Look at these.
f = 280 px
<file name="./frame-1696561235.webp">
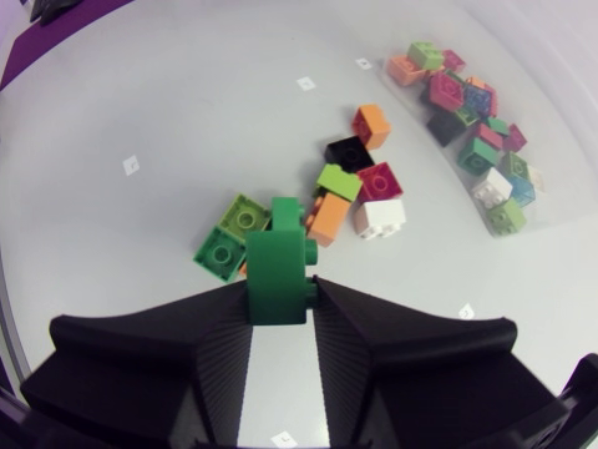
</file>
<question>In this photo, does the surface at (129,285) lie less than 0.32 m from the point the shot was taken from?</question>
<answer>Yes.</answer>
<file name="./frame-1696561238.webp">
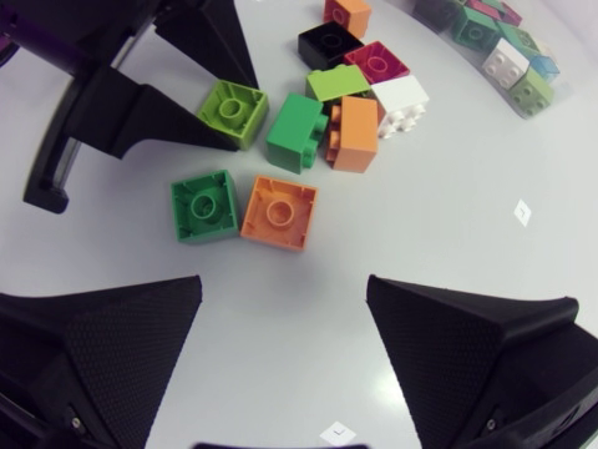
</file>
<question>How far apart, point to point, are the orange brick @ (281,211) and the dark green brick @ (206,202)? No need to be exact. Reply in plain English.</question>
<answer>I'd say 0.04 m.</answer>
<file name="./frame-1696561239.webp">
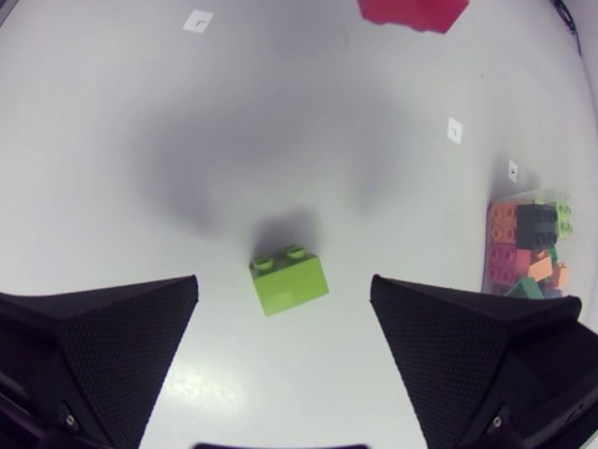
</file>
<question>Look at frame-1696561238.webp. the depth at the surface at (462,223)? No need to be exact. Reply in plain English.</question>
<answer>It's about 0.16 m away.</answer>
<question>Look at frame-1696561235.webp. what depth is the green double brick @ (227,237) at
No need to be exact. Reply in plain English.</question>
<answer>0.21 m from the camera.</answer>
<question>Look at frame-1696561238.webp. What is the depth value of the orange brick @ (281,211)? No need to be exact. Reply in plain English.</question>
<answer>The camera is 0.14 m from the orange brick @ (281,211).</answer>
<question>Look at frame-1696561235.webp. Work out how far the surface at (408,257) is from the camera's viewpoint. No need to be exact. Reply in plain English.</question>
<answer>0.23 m.</answer>
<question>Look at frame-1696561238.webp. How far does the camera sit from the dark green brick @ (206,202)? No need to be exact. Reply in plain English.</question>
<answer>Depth: 0.15 m.</answer>
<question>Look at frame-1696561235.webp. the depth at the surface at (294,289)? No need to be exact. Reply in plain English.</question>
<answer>0.09 m.</answer>
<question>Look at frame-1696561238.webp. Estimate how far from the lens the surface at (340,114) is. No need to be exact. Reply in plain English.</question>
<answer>Its depth is about 0.14 m.</answer>
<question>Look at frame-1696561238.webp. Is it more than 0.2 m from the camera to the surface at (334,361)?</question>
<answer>No.</answer>
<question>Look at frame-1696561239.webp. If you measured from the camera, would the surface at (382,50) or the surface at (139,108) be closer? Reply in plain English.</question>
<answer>The nearer one is the surface at (139,108).</answer>
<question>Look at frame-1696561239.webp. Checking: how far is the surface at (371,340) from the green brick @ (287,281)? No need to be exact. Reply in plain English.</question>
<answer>Close to 0.09 m.</answer>
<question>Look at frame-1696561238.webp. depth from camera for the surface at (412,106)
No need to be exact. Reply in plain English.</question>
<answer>0.14 m, roughly.</answer>
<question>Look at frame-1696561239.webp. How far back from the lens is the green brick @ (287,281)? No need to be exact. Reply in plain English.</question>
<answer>0.12 m, roughly.</answer>
